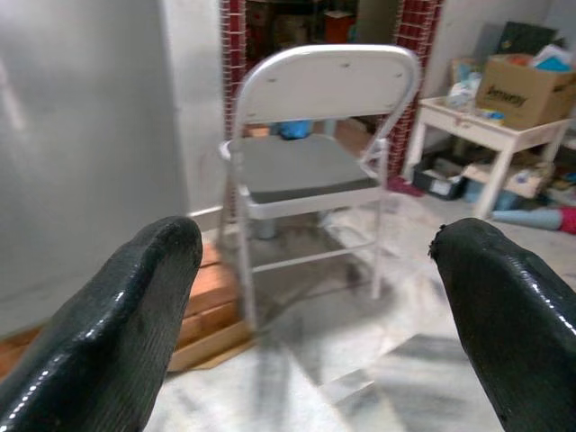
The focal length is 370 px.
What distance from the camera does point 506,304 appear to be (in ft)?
0.23

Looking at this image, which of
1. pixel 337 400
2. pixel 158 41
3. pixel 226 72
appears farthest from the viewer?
pixel 226 72

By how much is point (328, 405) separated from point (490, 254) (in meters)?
0.88

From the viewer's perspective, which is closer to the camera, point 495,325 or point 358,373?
point 495,325

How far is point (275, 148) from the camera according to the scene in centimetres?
107.0

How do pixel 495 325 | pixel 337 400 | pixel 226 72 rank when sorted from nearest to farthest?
pixel 495 325 < pixel 337 400 < pixel 226 72

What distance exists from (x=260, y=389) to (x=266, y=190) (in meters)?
0.47

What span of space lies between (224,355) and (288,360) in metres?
0.16

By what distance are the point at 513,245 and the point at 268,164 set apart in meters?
0.92

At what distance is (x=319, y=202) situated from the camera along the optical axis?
88.5cm

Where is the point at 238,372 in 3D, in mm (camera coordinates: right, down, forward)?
(-123, 393, 891)

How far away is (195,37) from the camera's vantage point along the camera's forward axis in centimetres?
102.2

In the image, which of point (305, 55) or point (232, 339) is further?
point (232, 339)

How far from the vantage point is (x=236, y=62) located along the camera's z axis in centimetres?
109.7

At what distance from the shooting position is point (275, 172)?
95.0 centimetres

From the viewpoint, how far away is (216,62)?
3.568ft

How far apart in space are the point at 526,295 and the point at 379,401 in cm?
90.9

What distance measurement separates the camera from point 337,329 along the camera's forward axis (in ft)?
3.31

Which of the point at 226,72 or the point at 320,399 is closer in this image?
the point at 320,399

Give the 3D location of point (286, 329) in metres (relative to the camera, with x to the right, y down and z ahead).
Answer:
(-0.004, 0.325, 1.001)

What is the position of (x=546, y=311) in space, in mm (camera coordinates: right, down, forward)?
(44, 17, 62)

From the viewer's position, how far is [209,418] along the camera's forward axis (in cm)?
80.0

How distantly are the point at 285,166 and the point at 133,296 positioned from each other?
3.028ft
